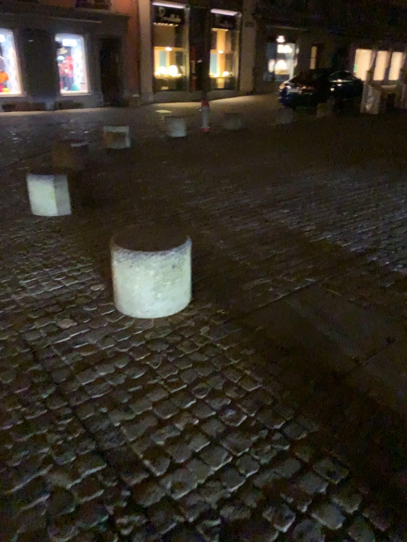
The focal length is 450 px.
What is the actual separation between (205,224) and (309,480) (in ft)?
9.12

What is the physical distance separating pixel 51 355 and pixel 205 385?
83cm

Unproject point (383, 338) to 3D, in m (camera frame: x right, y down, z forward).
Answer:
(0.98, 0.40, 2.42)

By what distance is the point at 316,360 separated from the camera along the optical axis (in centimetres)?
225

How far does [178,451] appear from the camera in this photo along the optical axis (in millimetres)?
1726

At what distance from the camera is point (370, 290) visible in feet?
9.63

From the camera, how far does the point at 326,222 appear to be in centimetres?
418

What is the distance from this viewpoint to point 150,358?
2268 millimetres

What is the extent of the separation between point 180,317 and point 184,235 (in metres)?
1.30

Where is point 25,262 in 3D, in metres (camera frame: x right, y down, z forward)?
(-1.33, -0.02, 3.36)

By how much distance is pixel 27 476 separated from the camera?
160cm

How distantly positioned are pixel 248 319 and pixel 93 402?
3.36 ft

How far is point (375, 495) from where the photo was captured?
154 centimetres

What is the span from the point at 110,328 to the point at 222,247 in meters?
1.36

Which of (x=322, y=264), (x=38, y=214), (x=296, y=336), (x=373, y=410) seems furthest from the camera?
(x=38, y=214)

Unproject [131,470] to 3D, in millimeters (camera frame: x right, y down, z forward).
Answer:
(-263, 757, 1644)

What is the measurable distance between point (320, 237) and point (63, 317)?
225 cm

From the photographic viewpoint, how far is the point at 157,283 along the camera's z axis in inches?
99.6

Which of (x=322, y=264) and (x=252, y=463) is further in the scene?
(x=322, y=264)

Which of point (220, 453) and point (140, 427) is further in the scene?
point (140, 427)

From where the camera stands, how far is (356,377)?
212cm

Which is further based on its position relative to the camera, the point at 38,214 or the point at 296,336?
the point at 38,214

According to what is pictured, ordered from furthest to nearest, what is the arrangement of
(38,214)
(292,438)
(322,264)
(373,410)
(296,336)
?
(38,214)
(322,264)
(296,336)
(373,410)
(292,438)
